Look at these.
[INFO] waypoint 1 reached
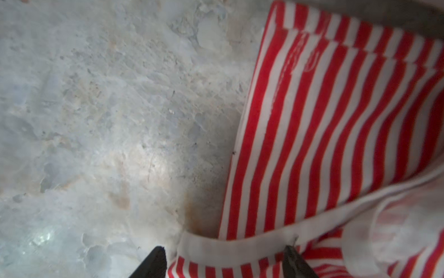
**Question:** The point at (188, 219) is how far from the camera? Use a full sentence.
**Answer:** From the viewpoint of this photo, the point at (188, 219) is 10.9 centimeters away.

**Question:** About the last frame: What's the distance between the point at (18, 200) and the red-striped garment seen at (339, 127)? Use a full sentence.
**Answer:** The segment joining the point at (18, 200) and the red-striped garment seen at (339, 127) has a length of 17.8 centimeters.

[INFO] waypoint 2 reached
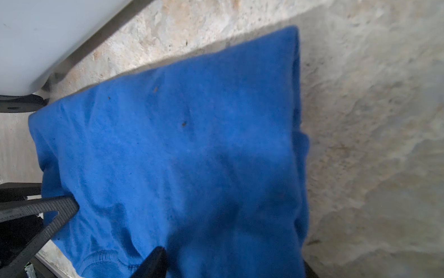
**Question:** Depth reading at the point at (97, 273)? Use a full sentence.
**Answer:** The z-distance from the camera to the point at (97, 273) is 16.7 centimeters.

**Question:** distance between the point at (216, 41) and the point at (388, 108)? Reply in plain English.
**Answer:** Straight-line distance, the point at (216, 41) to the point at (388, 108): 8.3 centimeters.

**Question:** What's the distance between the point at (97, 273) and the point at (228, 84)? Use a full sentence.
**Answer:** Taking depth into account, the point at (97, 273) and the point at (228, 84) are 19.8 centimeters apart.

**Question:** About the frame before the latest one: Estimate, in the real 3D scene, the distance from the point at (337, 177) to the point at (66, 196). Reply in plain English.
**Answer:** Straight-line distance, the point at (337, 177) to the point at (66, 196): 14.7 centimeters.

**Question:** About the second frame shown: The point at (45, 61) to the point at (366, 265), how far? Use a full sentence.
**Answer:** Between the point at (45, 61) and the point at (366, 265), the distance is 22.5 centimeters.

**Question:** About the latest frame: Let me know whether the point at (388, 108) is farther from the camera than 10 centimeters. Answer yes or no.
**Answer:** no

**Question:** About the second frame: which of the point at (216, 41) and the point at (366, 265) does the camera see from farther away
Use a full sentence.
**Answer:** For the point at (216, 41) versus the point at (366, 265), the deeper object is the point at (216, 41).

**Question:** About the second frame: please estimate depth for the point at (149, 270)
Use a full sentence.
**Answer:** The z-distance from the camera to the point at (149, 270) is 7.0 centimeters.

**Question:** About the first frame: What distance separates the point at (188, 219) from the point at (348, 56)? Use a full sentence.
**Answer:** Between the point at (188, 219) and the point at (348, 56), the distance is 11.0 centimeters.

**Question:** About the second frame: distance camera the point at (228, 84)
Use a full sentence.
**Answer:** The point at (228, 84) appears at a camera distance of 9.0 centimeters.

